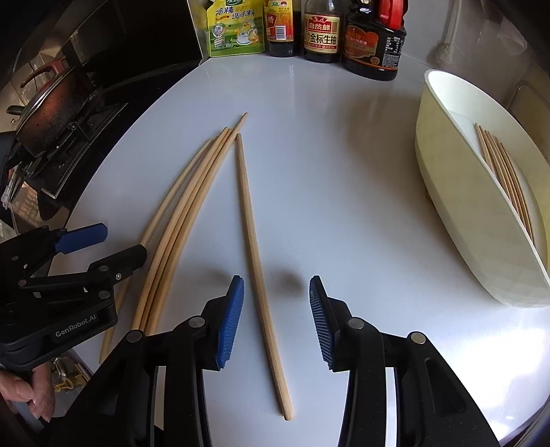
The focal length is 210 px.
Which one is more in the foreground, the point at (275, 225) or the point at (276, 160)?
The point at (275, 225).

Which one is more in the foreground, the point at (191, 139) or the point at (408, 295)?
The point at (408, 295).

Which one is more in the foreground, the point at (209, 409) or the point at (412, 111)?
The point at (209, 409).

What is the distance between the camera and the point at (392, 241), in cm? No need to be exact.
Approx. 14 cm.

